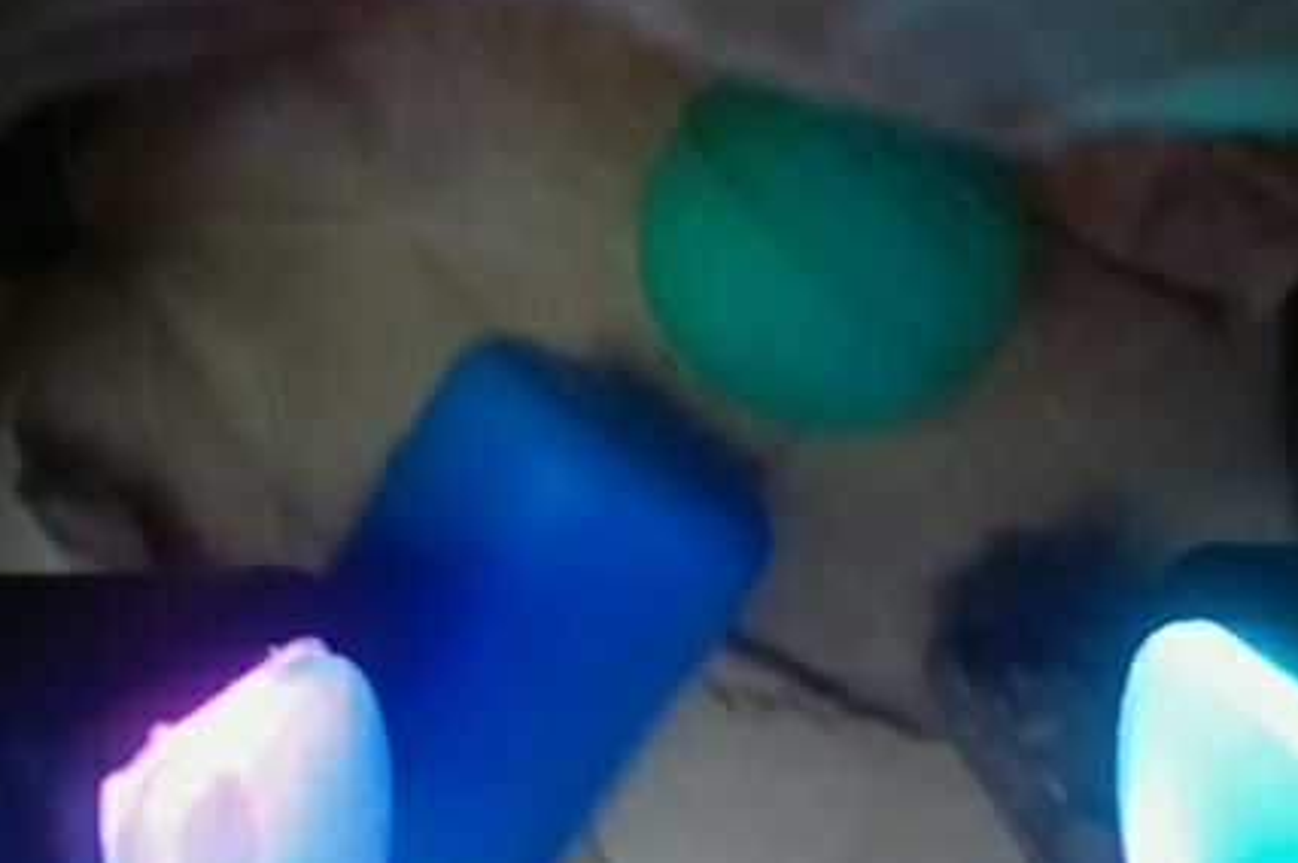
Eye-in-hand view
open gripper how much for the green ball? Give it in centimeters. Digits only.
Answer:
3.9
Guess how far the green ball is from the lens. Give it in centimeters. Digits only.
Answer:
9.8
